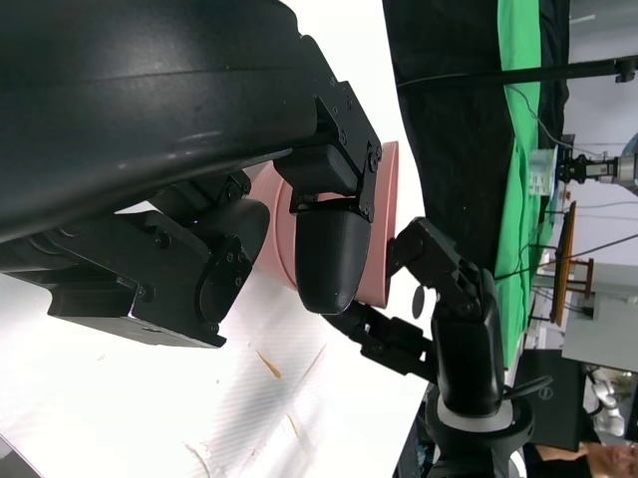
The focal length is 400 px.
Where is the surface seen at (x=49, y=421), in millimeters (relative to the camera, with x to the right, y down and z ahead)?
(-148, 99, 210)

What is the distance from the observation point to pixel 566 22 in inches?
40.37

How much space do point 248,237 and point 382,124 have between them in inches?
16.85

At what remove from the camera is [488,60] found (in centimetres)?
69.8

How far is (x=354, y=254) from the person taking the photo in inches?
5.43

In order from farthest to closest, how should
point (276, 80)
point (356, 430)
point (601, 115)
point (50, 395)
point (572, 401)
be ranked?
1. point (601, 115)
2. point (572, 401)
3. point (356, 430)
4. point (50, 395)
5. point (276, 80)

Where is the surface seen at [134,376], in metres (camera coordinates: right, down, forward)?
(-0.122, 0.089, 0.251)

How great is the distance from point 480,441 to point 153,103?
282 mm

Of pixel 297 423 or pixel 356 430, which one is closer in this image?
pixel 297 423

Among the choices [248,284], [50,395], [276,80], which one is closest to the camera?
[276,80]

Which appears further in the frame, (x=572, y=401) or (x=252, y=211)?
(x=572, y=401)

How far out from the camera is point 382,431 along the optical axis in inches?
24.46

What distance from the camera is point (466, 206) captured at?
92.5 centimetres

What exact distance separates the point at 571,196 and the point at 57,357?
84.29 inches

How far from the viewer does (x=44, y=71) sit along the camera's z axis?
0.050m

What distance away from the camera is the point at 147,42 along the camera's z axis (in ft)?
0.195

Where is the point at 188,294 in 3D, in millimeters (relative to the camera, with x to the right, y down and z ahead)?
(-33, 13, 96)

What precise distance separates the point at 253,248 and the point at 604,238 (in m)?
2.287

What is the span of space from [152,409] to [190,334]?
209 mm

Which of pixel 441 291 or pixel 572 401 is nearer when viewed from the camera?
pixel 441 291

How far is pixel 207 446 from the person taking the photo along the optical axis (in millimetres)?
310

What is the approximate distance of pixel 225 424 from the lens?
1.068ft
